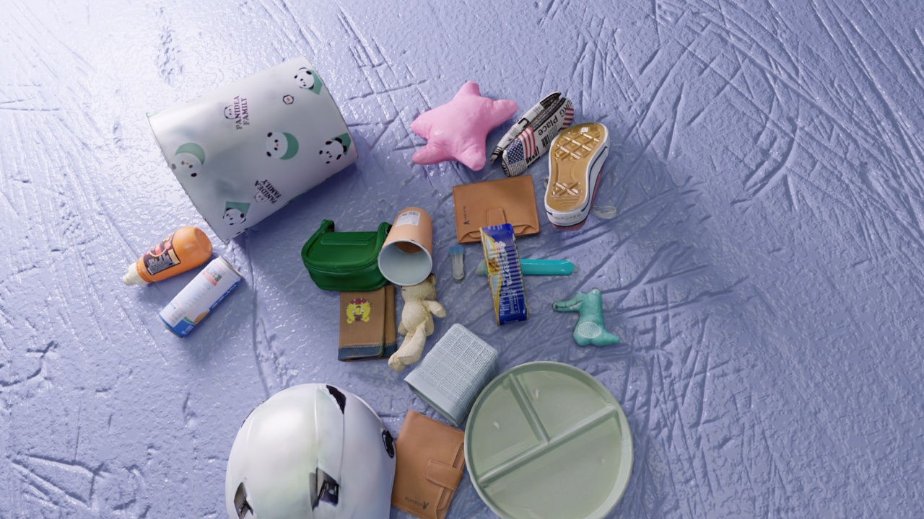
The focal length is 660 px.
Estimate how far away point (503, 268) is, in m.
0.95
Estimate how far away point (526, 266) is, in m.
1.01
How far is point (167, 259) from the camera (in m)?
1.04
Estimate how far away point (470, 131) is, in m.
1.05
